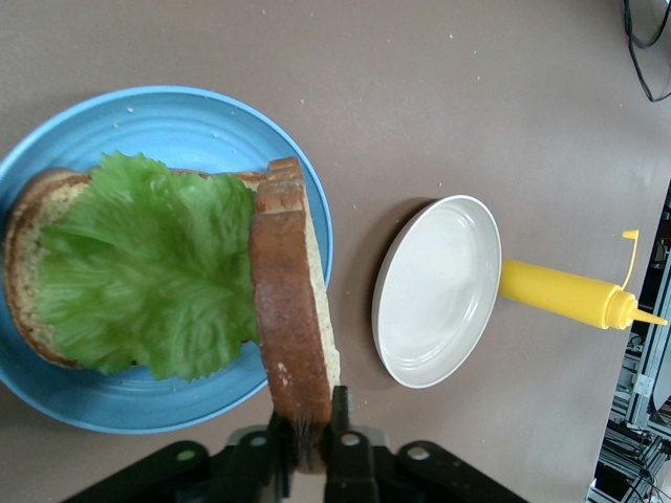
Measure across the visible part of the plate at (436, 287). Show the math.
Actual size ≈ 20.1 cm
Endpoints: (404, 385), (467, 196)
Size in pixels = √((467 − 404)² + (385 − 196)²) = 199 px
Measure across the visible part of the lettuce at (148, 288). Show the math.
Actual size ≈ 10.7 cm
Endpoints: (141, 365), (161, 164)
Size in pixels = √((161 − 141)² + (365 − 164)²) = 202 px
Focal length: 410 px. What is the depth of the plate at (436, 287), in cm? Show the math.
Distance = focal length × actual size / size in pixels = 410 × 20.1 / 199 = 41.4 cm
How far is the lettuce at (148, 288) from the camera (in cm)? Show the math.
Distance = focal length × actual size / size in pixels = 410 × 10.7 / 202 = 21.7 cm
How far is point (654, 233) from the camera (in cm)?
104.9
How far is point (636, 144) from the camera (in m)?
0.79
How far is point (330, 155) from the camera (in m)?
0.32
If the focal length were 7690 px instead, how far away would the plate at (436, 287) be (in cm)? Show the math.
Distance = focal length × actual size / size in pixels = 7690 × 20.1 / 199 = 776.7 cm
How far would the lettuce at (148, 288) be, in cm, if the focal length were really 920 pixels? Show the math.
Distance = focal length × actual size / size in pixels = 920 × 10.7 / 202 = 48.7 cm
